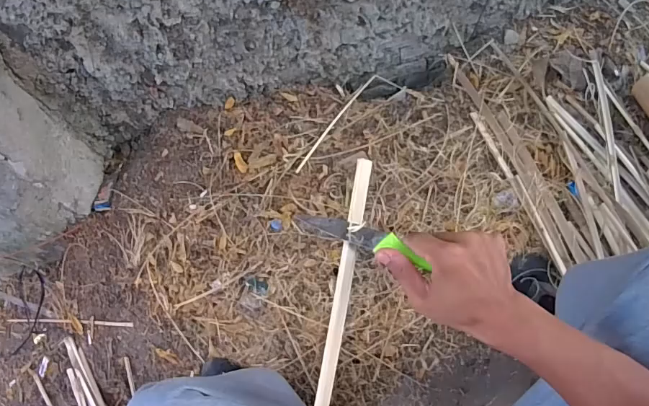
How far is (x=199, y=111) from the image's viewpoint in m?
1.050

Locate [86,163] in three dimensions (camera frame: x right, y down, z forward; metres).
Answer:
(-0.615, -0.093, 1.031)

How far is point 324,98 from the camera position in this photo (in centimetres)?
106.1

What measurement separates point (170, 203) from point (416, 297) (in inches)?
29.66

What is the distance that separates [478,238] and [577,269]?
15.27 inches

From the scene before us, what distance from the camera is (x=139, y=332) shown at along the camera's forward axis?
36.49 inches

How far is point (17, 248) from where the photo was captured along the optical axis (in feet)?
3.138

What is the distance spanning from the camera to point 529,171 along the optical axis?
0.873m

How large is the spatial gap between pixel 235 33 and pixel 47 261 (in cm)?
77.9

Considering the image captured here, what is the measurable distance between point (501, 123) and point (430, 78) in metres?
0.287

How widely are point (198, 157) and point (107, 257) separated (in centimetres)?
33.1

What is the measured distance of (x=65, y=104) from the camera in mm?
930

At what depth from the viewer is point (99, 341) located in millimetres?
937

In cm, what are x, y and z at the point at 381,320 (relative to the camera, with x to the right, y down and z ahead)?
(11.1, 22.9, 84.1)

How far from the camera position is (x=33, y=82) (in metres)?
0.833

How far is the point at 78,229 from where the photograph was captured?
980 mm

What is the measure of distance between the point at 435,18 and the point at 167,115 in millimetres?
694

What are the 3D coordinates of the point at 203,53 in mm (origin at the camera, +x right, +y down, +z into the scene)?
(-270, -329, 922)
